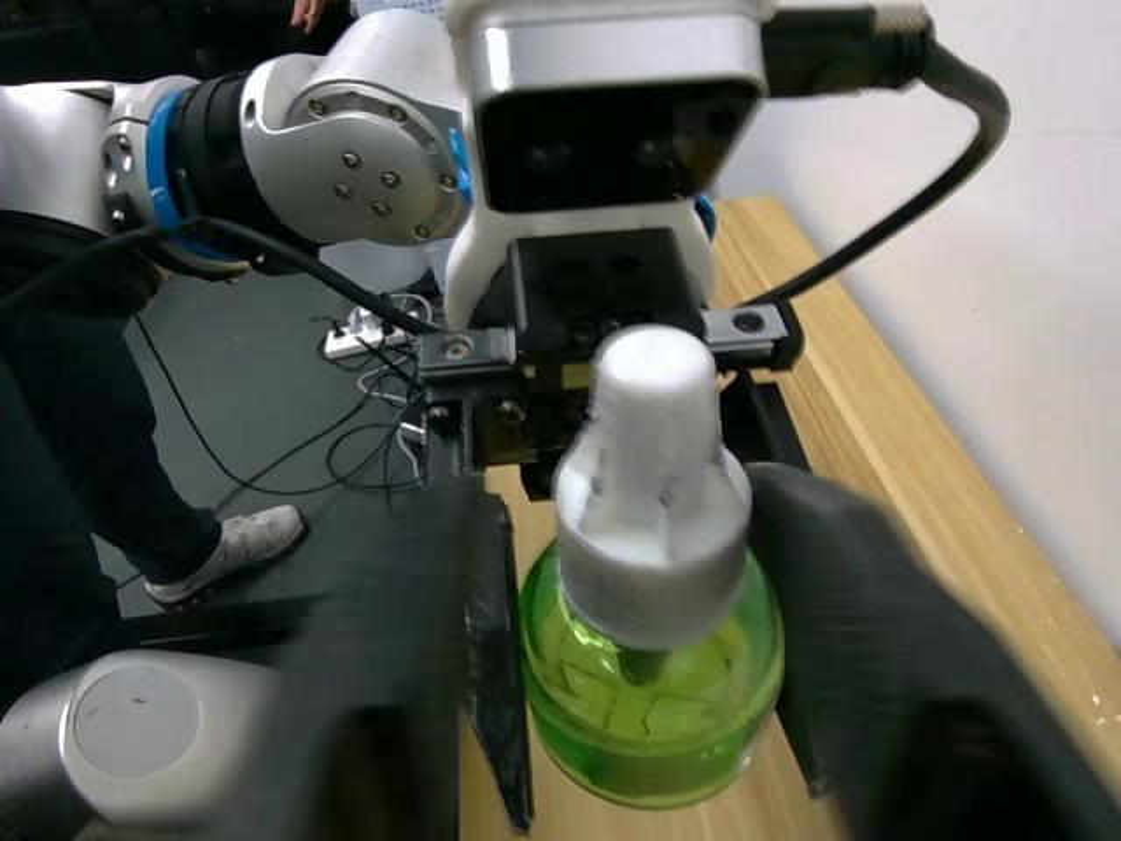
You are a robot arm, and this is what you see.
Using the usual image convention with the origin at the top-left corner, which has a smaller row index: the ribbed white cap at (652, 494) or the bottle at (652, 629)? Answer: The ribbed white cap
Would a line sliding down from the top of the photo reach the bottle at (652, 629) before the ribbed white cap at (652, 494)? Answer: No
